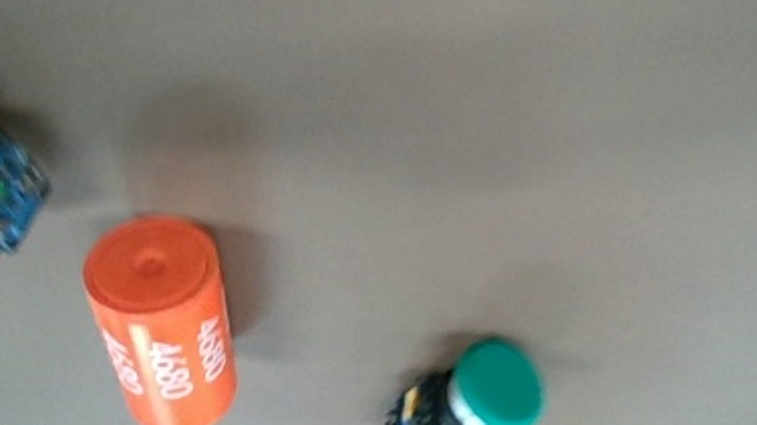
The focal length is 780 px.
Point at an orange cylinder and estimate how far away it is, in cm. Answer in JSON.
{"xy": [160, 327], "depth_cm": 25.7}
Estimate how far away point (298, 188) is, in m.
0.260
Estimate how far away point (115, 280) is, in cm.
26.3
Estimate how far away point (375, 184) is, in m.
0.254
